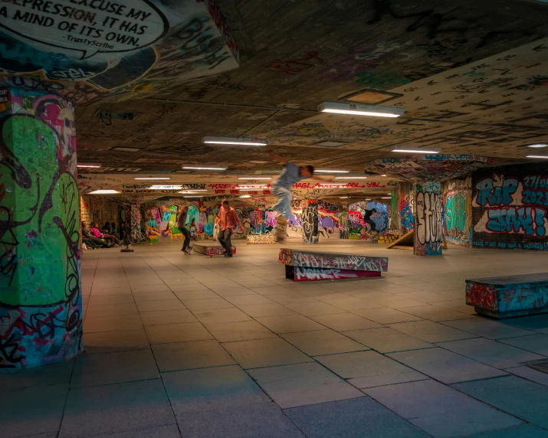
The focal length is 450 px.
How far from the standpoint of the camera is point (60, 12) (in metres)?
3.94

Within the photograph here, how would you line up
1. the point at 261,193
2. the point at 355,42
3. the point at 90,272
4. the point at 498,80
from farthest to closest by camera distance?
the point at 261,193 > the point at 90,272 > the point at 498,80 > the point at 355,42

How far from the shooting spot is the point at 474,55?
6668mm

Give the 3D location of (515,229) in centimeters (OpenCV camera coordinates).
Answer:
(1162, 50, 2142)

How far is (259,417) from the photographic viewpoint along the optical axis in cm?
358

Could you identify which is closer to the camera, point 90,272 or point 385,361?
point 385,361

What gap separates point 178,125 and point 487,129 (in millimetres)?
8371

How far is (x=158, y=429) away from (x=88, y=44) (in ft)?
11.8

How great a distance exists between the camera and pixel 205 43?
495 cm

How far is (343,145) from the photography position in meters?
14.5

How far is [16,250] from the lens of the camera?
16.0 ft

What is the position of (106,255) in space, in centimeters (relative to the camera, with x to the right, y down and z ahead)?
(-823, 179, 2183)

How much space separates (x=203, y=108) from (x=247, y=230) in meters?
37.9

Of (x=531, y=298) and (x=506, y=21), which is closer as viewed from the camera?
(x=506, y=21)

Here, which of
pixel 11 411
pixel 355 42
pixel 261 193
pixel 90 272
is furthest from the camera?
pixel 261 193

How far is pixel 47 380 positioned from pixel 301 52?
524 cm

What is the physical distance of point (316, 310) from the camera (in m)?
7.73

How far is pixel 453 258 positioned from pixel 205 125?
11.4m

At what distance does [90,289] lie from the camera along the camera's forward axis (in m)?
10.6

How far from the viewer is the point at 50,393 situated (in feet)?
13.6

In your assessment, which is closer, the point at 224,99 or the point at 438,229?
the point at 224,99

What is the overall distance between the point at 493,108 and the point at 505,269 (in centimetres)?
544

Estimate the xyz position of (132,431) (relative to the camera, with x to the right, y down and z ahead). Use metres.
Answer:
(-1.07, 1.60, 3.35)
